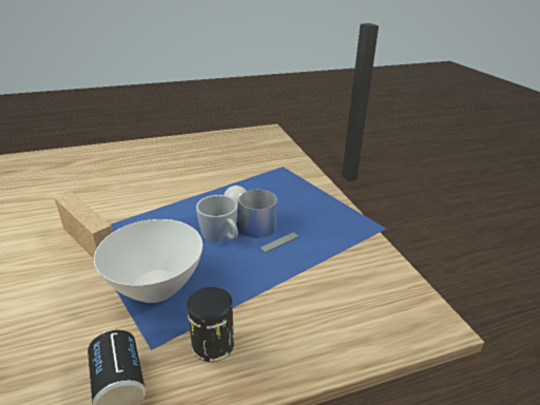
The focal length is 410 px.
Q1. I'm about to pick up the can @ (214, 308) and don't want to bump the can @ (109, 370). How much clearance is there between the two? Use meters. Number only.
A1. 0.087

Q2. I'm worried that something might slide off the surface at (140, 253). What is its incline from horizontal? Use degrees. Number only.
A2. 56

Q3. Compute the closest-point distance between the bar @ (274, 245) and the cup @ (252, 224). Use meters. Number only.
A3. 0.030

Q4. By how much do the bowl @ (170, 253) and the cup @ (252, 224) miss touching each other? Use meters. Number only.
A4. 0.150

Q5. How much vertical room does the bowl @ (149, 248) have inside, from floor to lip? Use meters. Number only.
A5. 0.096

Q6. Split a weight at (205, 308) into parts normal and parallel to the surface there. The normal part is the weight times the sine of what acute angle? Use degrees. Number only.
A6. 90

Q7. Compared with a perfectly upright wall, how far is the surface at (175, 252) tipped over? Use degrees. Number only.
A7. 34

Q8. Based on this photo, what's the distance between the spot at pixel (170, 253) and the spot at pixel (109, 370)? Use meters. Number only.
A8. 0.320

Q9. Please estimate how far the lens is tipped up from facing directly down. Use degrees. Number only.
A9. 58

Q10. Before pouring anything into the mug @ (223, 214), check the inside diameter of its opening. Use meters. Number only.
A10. 0.089

